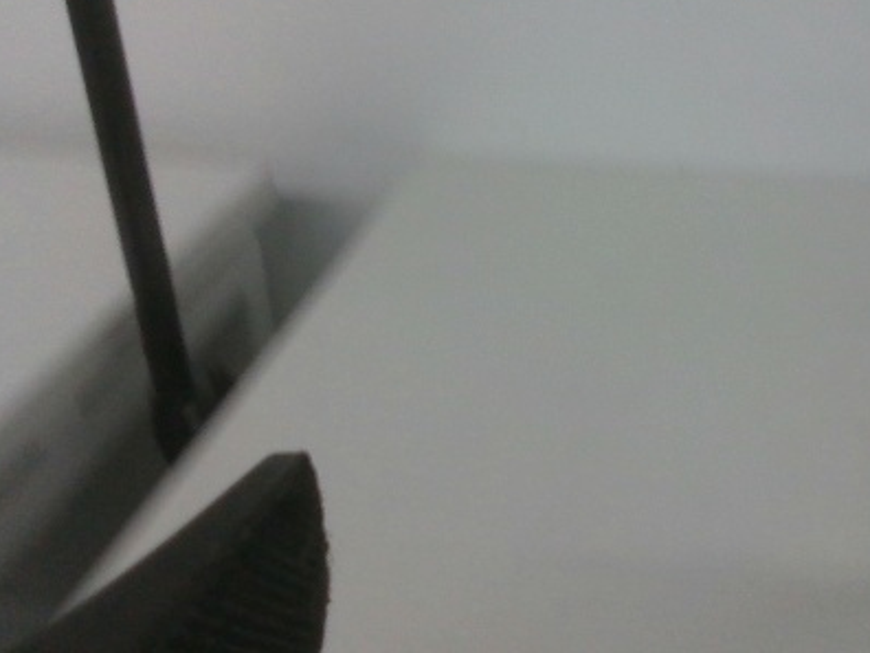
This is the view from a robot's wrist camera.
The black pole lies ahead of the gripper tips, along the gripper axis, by 34.6 cm.
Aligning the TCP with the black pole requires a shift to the left.
